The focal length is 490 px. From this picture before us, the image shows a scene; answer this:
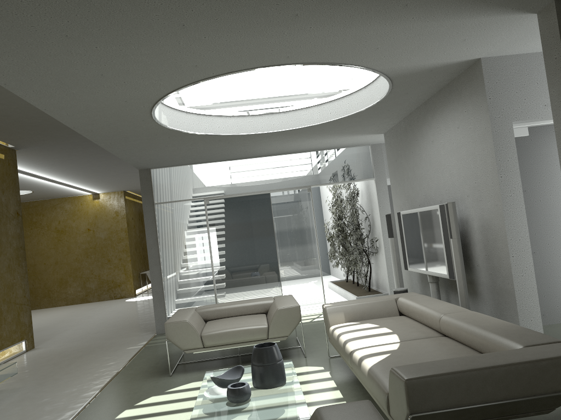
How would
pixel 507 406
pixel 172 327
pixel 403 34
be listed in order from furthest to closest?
1. pixel 172 327
2. pixel 403 34
3. pixel 507 406

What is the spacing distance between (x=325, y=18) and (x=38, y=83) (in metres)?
2.19

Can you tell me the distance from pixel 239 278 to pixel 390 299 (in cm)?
349

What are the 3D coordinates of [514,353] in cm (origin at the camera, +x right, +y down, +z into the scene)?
(125, 77, 260)

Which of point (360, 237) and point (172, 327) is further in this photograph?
point (360, 237)

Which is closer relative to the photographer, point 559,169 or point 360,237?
point 559,169

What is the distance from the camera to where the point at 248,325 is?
208 inches

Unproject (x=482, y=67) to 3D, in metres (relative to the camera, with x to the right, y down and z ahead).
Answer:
(1.79, -1.26, 4.30)

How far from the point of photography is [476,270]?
4877mm

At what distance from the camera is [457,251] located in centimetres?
452

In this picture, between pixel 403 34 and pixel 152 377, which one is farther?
pixel 152 377

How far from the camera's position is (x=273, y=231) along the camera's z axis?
804 cm

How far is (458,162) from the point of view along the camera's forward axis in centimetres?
498

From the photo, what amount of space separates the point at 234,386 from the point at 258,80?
3027mm

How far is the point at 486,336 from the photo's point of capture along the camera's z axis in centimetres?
309

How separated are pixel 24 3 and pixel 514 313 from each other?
14.0 ft

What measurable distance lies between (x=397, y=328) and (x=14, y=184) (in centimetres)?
669

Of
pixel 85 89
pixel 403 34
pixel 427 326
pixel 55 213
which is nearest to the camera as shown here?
pixel 403 34

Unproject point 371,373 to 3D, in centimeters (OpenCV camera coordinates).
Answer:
(59, 106, 313)

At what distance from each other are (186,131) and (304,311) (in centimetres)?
377

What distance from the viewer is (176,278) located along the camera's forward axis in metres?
7.94

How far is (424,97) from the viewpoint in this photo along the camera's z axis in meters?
5.49

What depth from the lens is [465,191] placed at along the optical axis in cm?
490
